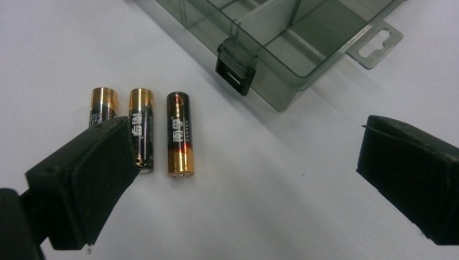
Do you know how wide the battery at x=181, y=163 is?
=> 1.2cm
